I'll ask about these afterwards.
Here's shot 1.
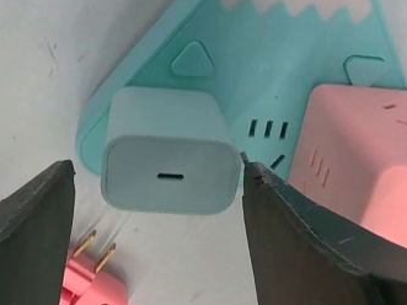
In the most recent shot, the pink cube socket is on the right.
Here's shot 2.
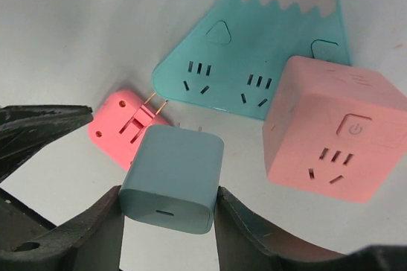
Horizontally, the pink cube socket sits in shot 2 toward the right.
